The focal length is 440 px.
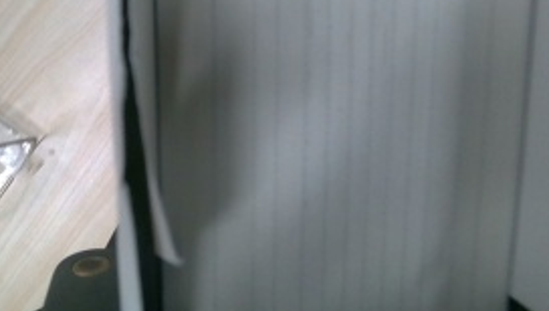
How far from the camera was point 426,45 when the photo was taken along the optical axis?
6.3 cm

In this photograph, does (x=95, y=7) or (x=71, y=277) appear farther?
(x=95, y=7)

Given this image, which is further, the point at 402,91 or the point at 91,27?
the point at 91,27

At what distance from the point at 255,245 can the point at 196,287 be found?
0.010 m

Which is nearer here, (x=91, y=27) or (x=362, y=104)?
(x=362, y=104)

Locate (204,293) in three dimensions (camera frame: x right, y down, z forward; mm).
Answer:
(-10, 20, 62)

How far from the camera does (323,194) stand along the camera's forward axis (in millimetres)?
63

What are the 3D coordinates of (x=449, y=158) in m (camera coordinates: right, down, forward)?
(0.024, 0.000, 0.064)

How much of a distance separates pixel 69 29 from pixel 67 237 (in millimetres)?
125

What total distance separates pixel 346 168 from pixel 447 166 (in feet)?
0.047

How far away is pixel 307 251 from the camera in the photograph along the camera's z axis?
64 millimetres

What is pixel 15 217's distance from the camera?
0.253 metres

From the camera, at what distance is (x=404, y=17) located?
0.203 feet

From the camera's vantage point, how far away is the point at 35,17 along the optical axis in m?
0.240

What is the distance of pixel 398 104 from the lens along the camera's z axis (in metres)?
0.063

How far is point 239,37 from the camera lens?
60mm

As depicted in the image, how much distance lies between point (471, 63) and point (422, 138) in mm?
12

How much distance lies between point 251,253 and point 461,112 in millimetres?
36

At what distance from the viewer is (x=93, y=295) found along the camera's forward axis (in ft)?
0.213

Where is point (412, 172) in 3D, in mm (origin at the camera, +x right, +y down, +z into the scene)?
(19, 2, 64)
